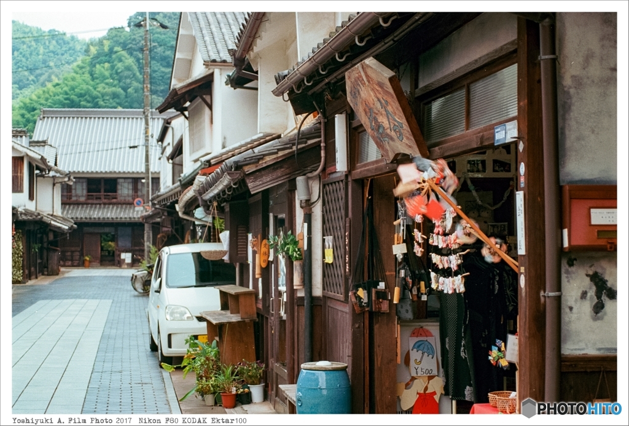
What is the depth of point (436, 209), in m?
5.512
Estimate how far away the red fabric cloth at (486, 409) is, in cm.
579.3
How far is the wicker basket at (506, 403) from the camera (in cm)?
562.1
